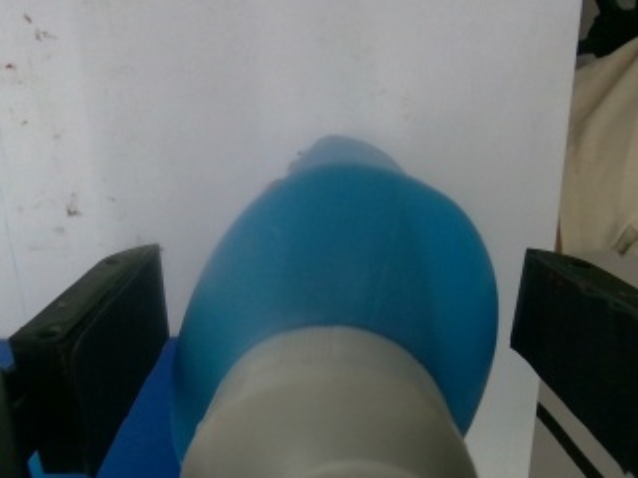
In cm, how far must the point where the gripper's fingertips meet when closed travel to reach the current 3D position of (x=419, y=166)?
11.7

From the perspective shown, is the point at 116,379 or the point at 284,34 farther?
the point at 284,34

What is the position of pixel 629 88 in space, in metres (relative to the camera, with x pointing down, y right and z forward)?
(-0.111, 0.228, 0.330)

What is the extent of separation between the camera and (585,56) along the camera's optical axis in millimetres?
657

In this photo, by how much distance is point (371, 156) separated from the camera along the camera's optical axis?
208 mm

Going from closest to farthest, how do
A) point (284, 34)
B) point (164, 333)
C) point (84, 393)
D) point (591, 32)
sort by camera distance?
point (84, 393)
point (164, 333)
point (284, 34)
point (591, 32)

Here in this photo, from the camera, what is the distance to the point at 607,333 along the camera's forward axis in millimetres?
73

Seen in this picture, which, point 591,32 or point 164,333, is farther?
point 591,32

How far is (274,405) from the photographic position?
4.4 centimetres

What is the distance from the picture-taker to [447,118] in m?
0.208

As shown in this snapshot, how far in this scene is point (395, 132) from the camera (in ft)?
0.688

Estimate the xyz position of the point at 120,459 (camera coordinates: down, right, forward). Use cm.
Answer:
(8.0, -7.2, 15.2)

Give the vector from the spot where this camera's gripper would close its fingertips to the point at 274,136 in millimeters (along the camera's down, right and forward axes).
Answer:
(-58, -25, 97)

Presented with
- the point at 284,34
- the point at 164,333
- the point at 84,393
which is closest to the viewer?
the point at 84,393

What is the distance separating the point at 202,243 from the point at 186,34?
10.2 centimetres

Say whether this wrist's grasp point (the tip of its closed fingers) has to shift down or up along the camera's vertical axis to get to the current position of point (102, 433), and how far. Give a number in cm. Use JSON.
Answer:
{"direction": "down", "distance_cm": 2.5}

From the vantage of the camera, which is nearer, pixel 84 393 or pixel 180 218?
pixel 84 393

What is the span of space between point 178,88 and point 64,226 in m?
0.095

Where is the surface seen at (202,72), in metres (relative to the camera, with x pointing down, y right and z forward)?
(-0.080, -0.056, 0.204)

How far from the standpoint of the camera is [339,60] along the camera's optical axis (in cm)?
20.3

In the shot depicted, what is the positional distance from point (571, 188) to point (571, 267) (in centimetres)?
28.6

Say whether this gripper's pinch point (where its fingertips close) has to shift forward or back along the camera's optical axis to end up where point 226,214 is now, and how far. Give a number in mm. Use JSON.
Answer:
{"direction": "forward", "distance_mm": 105}

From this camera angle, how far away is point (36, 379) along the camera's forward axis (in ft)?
0.203

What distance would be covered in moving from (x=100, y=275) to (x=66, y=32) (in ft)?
0.583

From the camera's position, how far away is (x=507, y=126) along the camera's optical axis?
0.683 feet

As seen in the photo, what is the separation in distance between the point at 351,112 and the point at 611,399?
0.537 ft

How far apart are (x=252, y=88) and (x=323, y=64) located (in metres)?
0.036
